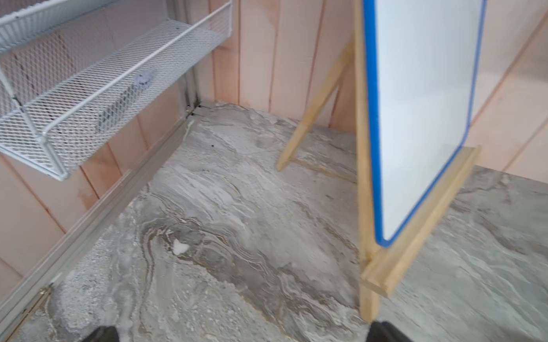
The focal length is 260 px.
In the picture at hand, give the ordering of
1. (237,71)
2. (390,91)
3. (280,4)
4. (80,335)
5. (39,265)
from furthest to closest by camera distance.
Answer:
(237,71) > (280,4) > (39,265) > (80,335) > (390,91)

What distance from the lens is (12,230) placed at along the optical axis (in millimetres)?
277

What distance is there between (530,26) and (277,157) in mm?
334

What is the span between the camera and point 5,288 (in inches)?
10.88

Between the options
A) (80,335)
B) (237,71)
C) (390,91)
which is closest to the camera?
(390,91)

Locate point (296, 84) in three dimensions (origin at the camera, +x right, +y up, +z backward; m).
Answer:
(0.036, 0.142, -0.482)

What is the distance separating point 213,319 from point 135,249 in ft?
0.41

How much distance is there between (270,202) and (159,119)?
0.28 meters

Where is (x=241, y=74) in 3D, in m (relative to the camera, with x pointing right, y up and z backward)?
(-0.065, 0.170, -0.506)

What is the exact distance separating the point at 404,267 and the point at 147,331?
244mm

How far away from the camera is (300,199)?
37.2cm

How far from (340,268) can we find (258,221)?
110 mm

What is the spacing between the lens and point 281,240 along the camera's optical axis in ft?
1.07

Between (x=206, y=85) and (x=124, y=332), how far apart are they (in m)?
0.44

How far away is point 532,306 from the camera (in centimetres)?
30.3

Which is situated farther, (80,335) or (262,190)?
(262,190)

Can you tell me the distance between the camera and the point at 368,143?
193 millimetres

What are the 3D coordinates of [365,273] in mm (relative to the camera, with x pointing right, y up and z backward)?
(74, -80, -225)

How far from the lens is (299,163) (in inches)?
16.54

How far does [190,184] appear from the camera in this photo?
0.38m

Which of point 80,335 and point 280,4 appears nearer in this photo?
point 80,335

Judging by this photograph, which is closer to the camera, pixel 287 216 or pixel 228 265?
pixel 228 265

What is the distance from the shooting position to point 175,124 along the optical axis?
49.6 cm
